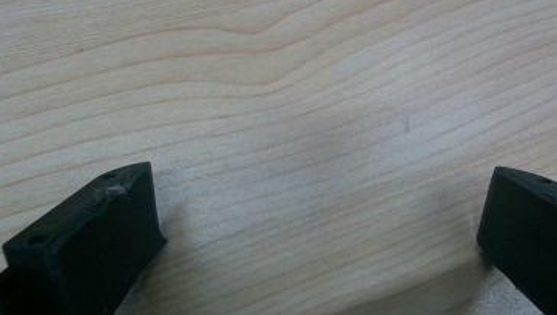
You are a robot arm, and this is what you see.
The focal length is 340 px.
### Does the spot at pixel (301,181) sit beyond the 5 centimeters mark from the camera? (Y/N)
Y

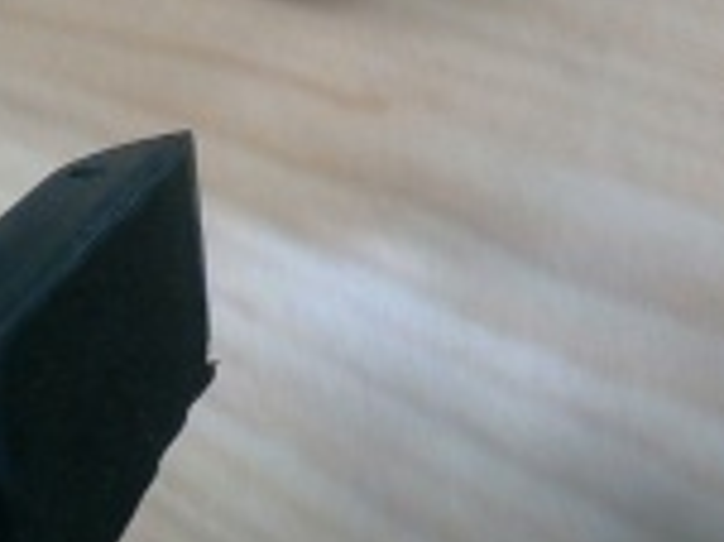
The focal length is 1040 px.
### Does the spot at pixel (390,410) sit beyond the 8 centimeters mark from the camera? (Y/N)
Y

